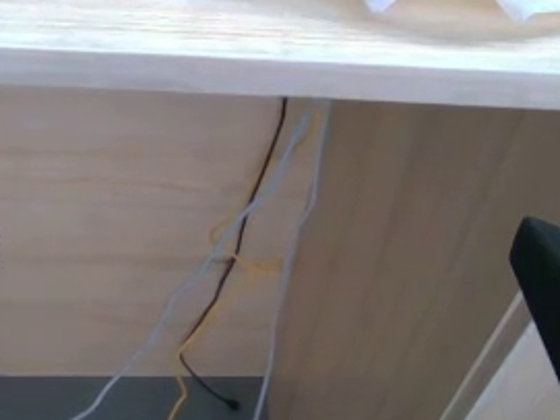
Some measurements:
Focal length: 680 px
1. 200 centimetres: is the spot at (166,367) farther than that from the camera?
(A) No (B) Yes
A
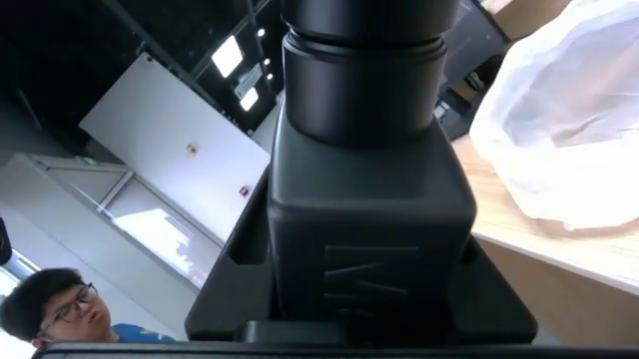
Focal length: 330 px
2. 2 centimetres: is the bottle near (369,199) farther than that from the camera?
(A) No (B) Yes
B
